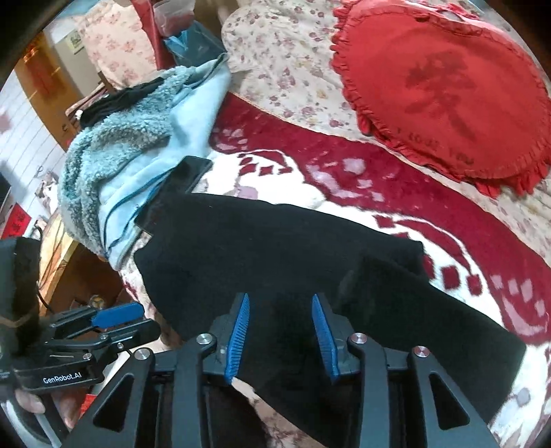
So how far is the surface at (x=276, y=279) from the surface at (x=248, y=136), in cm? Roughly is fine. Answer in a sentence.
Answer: I get 32 centimetres.
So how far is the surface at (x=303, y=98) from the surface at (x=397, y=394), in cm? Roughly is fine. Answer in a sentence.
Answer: I get 54 centimetres.
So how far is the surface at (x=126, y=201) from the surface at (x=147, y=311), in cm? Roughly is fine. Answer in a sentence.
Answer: I get 19 centimetres.
